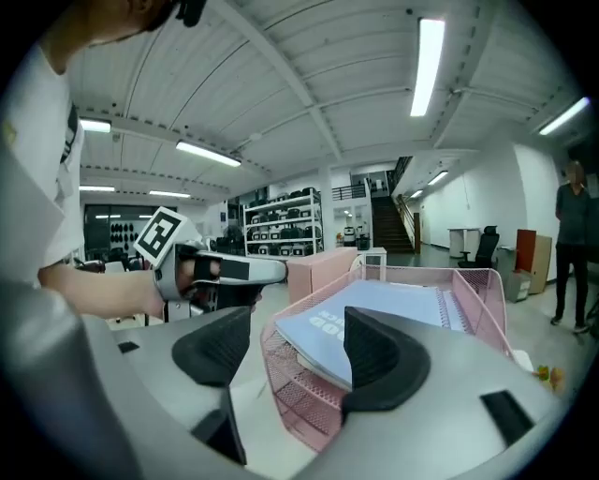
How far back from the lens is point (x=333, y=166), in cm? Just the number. 303.4
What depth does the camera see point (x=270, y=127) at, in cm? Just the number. 198.4
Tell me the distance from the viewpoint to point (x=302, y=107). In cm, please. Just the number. 159.9
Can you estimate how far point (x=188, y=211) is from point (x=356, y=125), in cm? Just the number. 628.1
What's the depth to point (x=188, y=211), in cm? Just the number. 492.6
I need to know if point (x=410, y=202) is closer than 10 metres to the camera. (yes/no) yes
